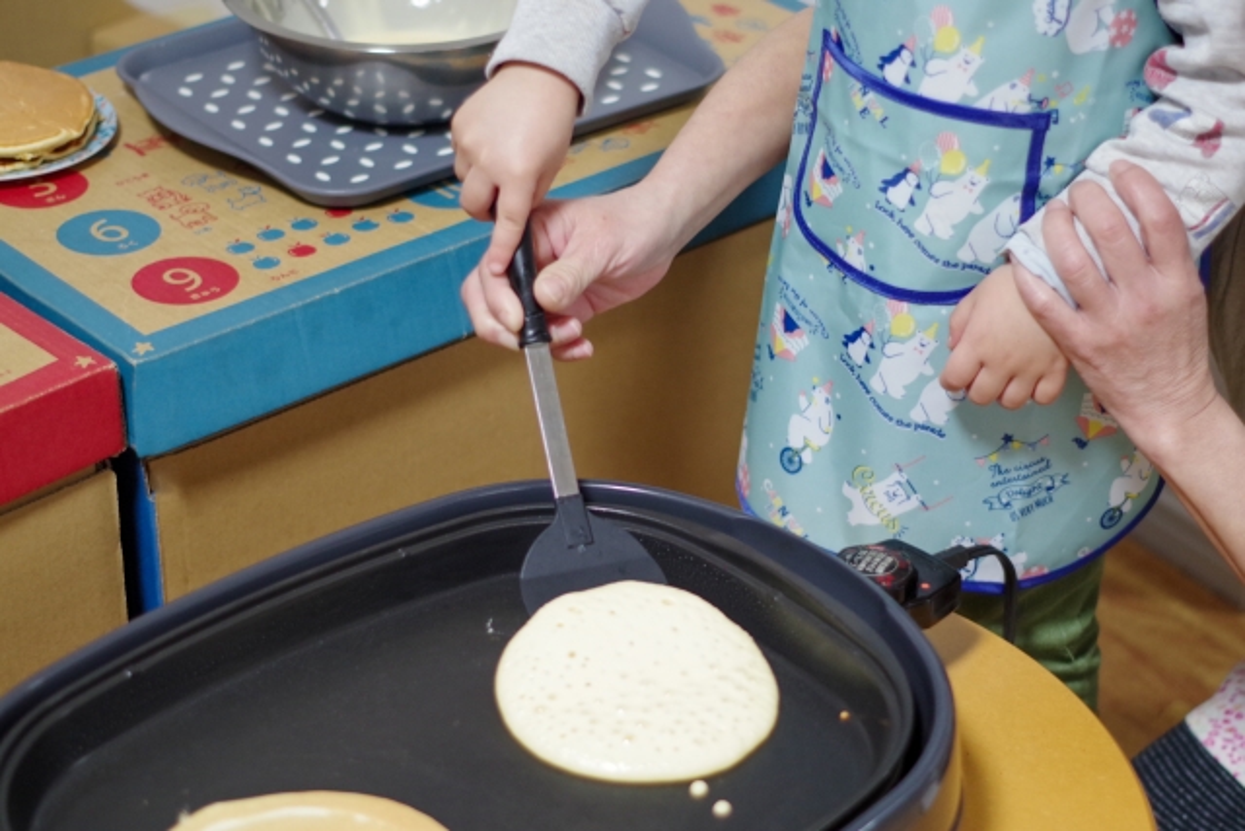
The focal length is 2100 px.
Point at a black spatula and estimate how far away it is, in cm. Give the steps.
Position in the image: (572, 522)
Endpoints: (526, 230), (584, 588)
Size in pixels = √((584 - 526)² + (588 - 230)²) = 363 px
True size ≈ 18.8 cm
Distance = focal length × true size / size in pixels = 2100 × 18.8 / 363 = 108.8 cm
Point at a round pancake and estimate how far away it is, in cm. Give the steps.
Position in the image: (637, 686)
Endpoints: (497, 674), (777, 699)
Size in pixels = √((777 - 497)² + (699 - 674)²) = 281 px
True size ≈ 13.8 cm
Distance = focal length × true size / size in pixels = 2100 × 13.8 / 281 = 103.1 cm
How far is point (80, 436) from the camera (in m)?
1.240
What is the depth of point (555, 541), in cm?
108.8
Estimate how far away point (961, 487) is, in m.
1.318
